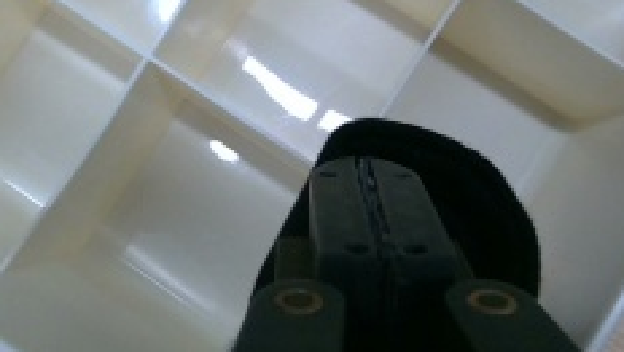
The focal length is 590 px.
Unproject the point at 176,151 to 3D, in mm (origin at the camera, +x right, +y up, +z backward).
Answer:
(-45, 8, -191)

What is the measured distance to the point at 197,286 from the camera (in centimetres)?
18.9

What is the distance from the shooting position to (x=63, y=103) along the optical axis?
19.3 cm

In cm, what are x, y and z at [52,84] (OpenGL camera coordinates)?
(-8.6, 3.0, -19.3)

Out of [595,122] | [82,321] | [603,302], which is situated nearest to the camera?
[603,302]

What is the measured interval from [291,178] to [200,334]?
58 millimetres

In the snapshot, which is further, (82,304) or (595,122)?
(595,122)

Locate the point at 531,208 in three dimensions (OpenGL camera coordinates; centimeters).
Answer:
(7.1, -1.0, -19.0)

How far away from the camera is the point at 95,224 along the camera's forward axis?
182mm

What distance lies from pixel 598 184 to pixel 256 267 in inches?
4.08

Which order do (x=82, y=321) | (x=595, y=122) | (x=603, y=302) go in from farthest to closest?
(x=595, y=122) > (x=82, y=321) > (x=603, y=302)

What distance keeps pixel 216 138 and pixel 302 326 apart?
13.2 cm

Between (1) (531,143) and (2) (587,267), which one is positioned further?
(1) (531,143)

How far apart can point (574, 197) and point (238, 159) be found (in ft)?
0.335

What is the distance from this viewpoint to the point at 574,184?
0.564 ft

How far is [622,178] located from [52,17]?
17.9 cm

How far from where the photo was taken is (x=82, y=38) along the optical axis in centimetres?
19.3

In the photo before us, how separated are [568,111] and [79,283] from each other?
158mm

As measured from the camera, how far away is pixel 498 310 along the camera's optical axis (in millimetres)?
70

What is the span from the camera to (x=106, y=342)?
14.3cm

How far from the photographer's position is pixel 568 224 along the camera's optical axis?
0.520 ft

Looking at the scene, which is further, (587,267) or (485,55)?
(485,55)

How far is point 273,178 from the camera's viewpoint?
0.626ft
